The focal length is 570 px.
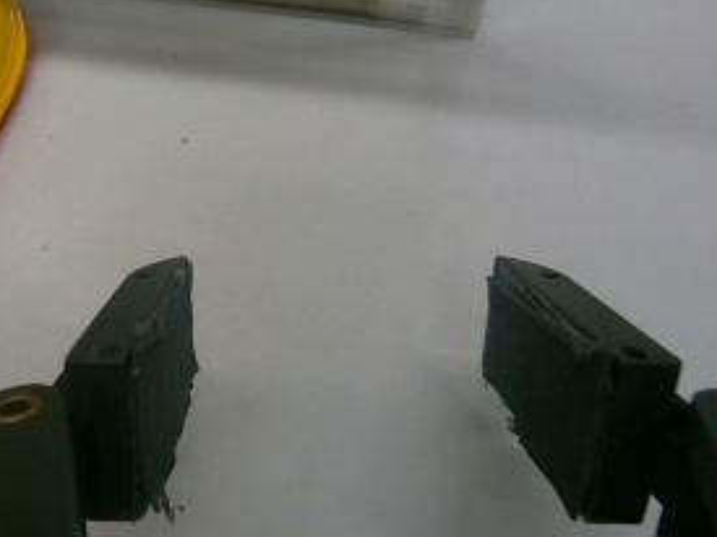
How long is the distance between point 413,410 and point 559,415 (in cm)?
4.6

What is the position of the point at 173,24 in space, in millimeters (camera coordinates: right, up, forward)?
(-64, 85, 190)

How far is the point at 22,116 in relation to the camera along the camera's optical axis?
0.532 ft

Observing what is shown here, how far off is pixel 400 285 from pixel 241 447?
0.052m

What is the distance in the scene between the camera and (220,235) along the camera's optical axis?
0.461 feet

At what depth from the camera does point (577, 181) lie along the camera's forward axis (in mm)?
157

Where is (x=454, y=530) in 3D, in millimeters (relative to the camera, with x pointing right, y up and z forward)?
(17, -48, 106)

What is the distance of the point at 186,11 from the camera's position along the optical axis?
0.195 metres

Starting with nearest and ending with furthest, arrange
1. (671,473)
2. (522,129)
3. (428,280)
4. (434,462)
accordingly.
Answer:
(671,473) → (434,462) → (428,280) → (522,129)

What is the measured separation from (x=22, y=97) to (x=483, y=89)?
14.3 cm

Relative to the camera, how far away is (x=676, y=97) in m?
0.177

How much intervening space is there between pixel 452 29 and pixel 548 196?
7.4cm

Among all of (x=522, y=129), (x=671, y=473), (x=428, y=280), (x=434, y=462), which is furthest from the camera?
(x=522, y=129)

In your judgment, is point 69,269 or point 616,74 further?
point 616,74

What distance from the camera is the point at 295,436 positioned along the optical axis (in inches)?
4.47

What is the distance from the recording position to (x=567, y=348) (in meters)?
0.074

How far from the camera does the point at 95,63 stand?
177 mm

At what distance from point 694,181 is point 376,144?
8.3cm

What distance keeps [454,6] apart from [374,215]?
8.5 centimetres

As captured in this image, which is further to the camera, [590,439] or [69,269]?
[69,269]

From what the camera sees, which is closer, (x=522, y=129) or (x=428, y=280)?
(x=428, y=280)

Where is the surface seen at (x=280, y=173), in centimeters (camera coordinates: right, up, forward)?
(-2.2, 2.6, 15.3)

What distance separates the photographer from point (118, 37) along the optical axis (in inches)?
7.28
